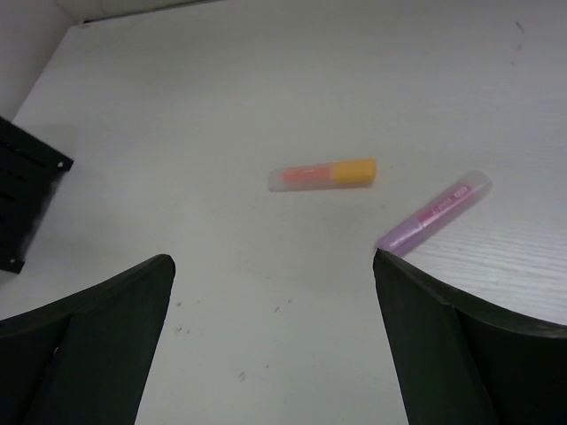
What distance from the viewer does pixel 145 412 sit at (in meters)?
0.35

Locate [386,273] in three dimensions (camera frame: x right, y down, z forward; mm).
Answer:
(38, 22, 132)

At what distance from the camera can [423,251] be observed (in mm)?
315

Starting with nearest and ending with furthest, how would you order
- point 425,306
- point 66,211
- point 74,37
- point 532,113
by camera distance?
1. point 425,306
2. point 532,113
3. point 66,211
4. point 74,37

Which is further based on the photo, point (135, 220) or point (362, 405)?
point (135, 220)

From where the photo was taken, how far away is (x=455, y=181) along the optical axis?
330mm

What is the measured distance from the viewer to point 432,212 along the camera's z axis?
0.31 meters

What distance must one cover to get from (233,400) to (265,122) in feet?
1.03

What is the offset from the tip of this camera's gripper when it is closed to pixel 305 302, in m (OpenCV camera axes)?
(0.024, 0.064, 0.186)

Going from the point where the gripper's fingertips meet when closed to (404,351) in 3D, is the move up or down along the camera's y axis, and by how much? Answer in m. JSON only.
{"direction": "down", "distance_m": 0.025}

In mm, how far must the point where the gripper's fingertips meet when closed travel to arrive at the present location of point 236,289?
229

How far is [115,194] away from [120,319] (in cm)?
43.4

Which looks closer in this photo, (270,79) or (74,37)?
(270,79)

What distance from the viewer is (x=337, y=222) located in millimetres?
355

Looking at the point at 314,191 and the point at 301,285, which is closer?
the point at 301,285

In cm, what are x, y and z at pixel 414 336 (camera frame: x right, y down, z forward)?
(3.8, 3.6, 10.3)

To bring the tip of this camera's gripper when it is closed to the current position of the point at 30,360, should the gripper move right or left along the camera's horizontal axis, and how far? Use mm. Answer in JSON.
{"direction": "left", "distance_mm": 44}

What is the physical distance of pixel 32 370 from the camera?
6.8 centimetres

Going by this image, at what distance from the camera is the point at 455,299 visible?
8.9 centimetres

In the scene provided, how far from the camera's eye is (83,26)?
28.79 inches

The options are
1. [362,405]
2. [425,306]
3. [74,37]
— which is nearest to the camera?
[425,306]

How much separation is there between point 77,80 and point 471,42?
658 mm

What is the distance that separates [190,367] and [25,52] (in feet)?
2.47

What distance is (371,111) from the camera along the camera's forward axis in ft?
1.29

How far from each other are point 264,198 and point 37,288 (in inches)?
13.44

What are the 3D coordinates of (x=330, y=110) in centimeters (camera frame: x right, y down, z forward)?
(5.4, -12.4, 41.4)

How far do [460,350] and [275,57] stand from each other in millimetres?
483
